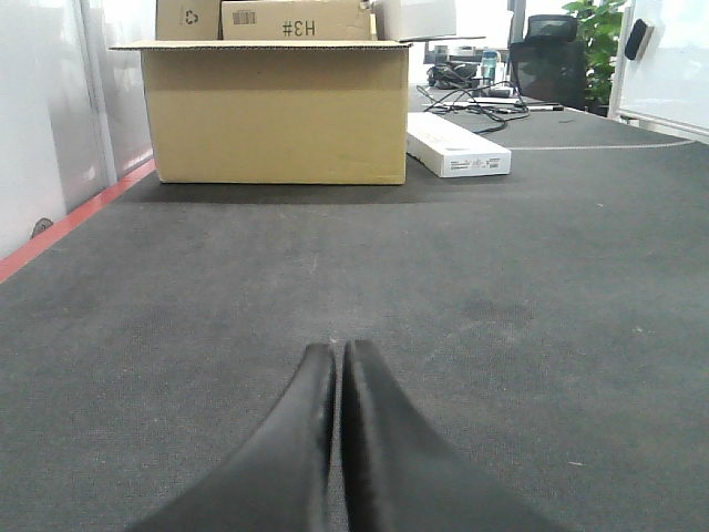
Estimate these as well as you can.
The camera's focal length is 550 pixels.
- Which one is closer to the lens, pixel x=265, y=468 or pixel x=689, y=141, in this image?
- pixel x=265, y=468
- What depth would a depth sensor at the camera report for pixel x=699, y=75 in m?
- 1.366 m
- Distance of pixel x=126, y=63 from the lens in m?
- 1.166 m
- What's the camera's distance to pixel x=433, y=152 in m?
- 1.078 m
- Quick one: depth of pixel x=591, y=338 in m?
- 0.484 m
